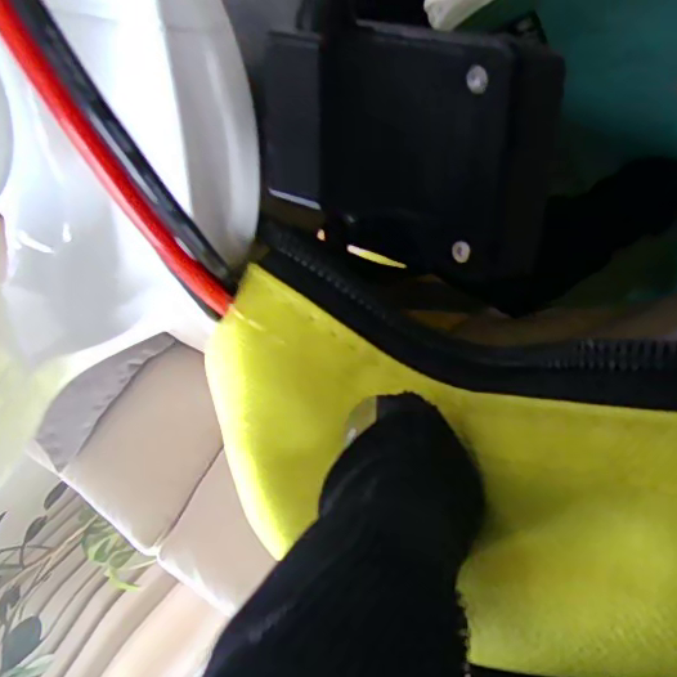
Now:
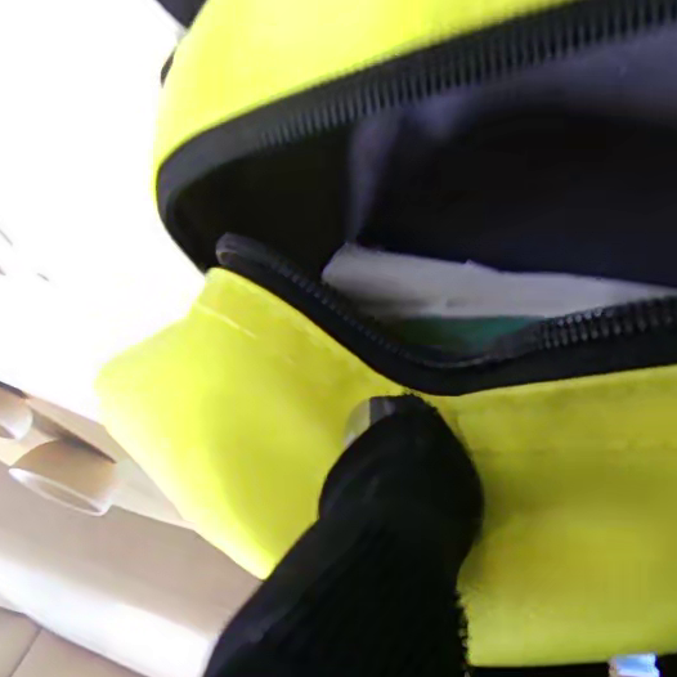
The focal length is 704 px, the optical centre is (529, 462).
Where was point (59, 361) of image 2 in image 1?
hidden
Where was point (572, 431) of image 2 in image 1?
moved
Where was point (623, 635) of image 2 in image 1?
moved
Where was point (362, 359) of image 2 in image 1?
moved
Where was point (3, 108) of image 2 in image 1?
out of view
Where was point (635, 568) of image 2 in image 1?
moved
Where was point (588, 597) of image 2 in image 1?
moved
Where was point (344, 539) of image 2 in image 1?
on the gripper
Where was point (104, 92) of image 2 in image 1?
out of view
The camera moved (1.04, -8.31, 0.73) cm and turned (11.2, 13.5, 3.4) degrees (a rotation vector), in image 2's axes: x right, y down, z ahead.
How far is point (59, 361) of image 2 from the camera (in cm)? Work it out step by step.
In image 1: hidden, so can't triangulate
Depth ≈ 56.5 cm
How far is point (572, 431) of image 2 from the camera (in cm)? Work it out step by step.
In image 1: it moved, so can't triangulate
Depth ≈ 10.4 cm
